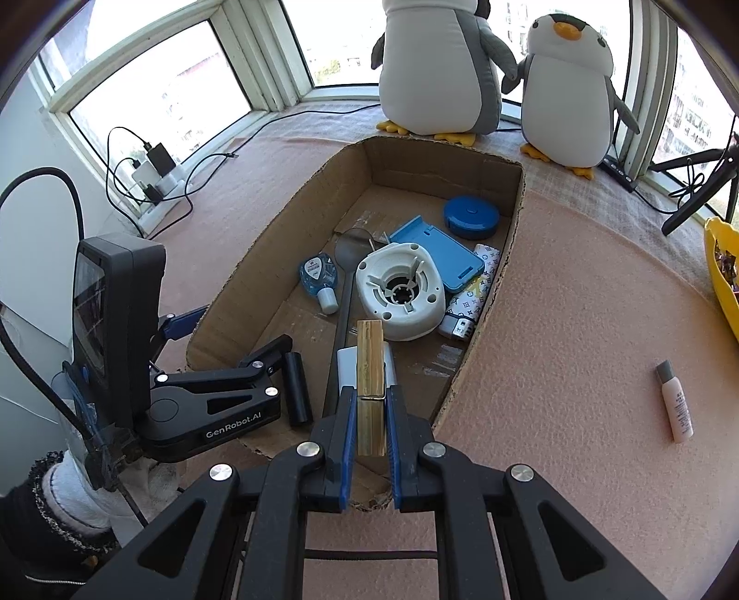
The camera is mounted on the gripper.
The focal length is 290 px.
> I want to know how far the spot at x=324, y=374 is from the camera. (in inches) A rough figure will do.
8 inches
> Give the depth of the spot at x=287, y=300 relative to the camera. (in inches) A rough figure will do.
10 inches
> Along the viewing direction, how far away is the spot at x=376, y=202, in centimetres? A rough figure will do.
27 centimetres
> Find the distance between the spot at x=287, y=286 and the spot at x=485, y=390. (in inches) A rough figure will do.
7 inches
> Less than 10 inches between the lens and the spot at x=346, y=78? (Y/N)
N
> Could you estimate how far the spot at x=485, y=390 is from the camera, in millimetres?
177 millimetres
